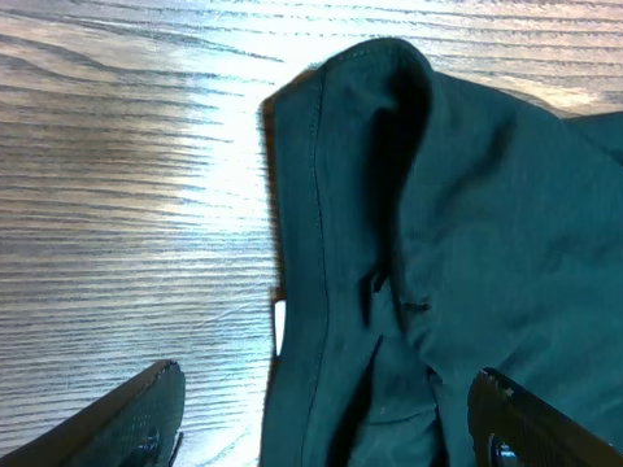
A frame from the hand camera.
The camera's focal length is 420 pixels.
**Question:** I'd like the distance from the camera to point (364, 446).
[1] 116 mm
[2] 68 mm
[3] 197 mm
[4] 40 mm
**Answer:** [3]

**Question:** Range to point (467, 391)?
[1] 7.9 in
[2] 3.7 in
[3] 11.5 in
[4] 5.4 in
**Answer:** [1]

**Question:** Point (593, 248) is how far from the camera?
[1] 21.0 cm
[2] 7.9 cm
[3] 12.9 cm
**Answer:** [1]

